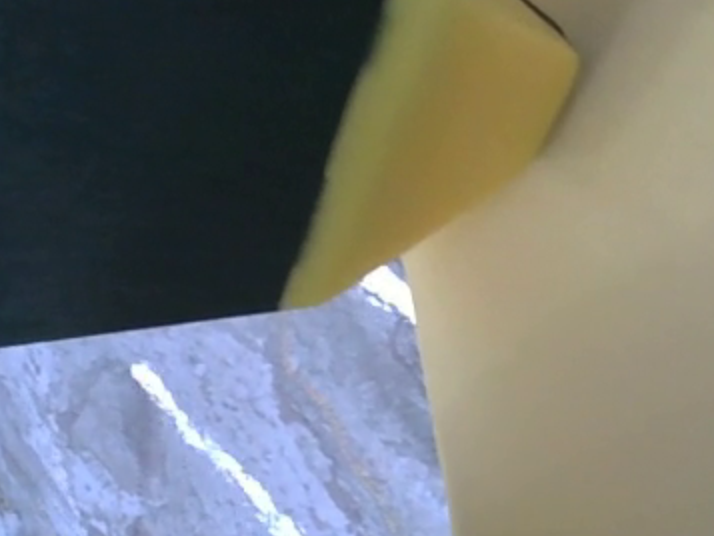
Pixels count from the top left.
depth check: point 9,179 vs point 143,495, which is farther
point 143,495
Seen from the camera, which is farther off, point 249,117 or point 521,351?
point 521,351
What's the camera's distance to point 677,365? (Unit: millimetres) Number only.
94
